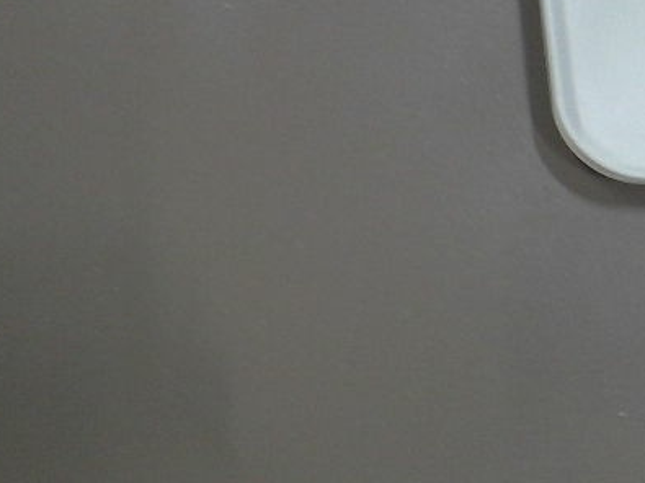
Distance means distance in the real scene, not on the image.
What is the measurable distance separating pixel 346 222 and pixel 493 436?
102 mm

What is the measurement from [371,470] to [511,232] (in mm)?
114

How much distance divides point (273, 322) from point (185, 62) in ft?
0.386

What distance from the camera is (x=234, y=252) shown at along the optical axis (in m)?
0.303

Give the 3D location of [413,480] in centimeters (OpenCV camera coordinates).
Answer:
(3.4, 9.0, 28.3)

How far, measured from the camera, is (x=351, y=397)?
290 mm

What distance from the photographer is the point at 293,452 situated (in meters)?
0.283

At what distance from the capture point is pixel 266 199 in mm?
310

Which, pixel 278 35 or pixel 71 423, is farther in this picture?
pixel 278 35

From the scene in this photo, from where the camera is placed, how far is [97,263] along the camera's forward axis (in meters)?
0.298

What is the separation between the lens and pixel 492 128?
1.085ft

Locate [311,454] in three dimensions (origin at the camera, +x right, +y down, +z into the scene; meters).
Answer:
(-0.004, 0.080, 0.283)

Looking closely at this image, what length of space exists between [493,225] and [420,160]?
41mm

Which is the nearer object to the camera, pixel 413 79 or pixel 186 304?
pixel 186 304

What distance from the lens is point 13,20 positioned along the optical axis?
324 mm

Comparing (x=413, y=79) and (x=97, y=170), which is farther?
(x=413, y=79)

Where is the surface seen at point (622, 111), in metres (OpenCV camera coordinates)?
(0.132, -0.057, 0.333)

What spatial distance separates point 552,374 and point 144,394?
6.27 inches

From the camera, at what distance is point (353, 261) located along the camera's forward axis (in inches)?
12.01

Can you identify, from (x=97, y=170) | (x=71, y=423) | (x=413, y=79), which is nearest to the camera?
(x=71, y=423)

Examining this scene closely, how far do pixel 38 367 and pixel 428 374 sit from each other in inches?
5.83

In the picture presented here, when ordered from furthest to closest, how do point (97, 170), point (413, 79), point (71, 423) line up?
point (413, 79) → point (97, 170) → point (71, 423)

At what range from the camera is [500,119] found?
1.090 ft
